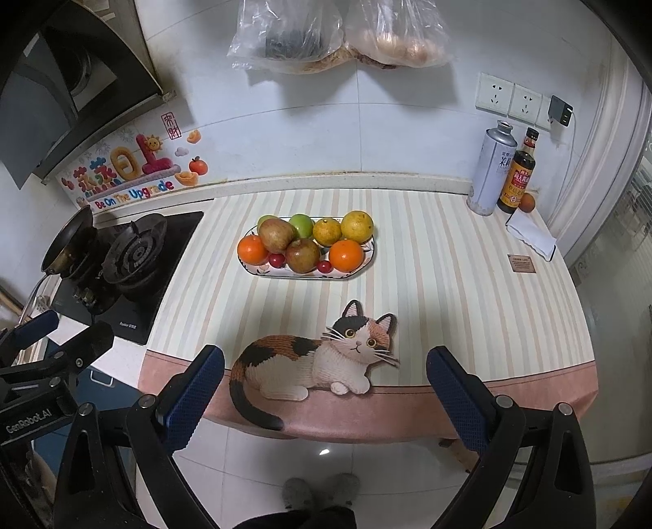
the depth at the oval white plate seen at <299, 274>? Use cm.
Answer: 47.6 centimeters
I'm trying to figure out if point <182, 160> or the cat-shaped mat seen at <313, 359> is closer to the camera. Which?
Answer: the cat-shaped mat seen at <313, 359>
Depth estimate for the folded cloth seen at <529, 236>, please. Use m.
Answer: 0.462 meters
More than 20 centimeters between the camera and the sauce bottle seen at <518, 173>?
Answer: yes
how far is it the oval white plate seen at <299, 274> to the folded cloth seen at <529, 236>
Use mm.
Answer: 564 millimeters
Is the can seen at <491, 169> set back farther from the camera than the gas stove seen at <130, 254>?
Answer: no
